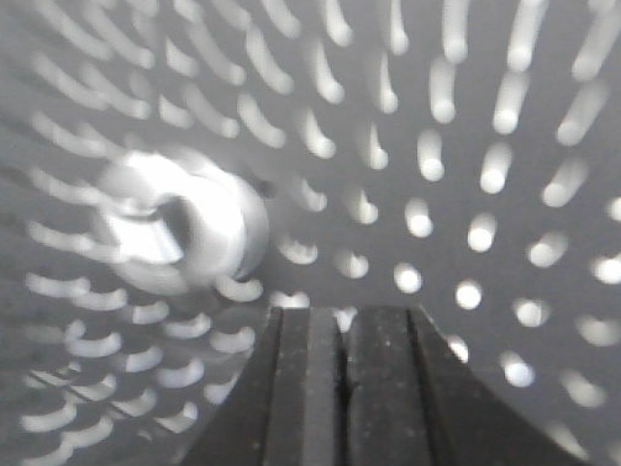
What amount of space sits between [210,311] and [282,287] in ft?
0.083

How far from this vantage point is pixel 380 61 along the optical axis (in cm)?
16.2

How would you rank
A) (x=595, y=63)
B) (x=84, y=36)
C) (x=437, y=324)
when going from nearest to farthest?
(x=595, y=63) < (x=437, y=324) < (x=84, y=36)

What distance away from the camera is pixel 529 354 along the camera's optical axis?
0.168 metres

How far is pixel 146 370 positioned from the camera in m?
0.205

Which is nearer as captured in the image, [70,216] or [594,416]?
[594,416]

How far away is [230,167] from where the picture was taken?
178 mm

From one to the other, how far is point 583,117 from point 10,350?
0.196 metres

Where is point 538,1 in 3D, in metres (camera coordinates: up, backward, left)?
(0.057, -0.146, -0.056)

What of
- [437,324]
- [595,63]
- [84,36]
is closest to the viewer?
[595,63]

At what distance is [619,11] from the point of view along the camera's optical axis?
0.465ft

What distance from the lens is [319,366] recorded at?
93mm

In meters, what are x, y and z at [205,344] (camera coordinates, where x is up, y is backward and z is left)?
(-0.035, -0.200, 0.033)

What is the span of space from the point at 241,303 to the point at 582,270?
0.327ft

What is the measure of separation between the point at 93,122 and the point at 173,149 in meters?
0.028

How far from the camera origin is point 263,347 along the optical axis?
10.0cm

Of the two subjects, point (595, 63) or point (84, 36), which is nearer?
point (595, 63)

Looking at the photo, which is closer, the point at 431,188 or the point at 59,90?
the point at 431,188

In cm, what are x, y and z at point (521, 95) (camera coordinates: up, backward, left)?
(3.5, -15.1, -5.3)

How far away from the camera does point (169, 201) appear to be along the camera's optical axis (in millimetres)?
173

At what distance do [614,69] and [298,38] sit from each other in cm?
8.2

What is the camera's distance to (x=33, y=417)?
0.726ft
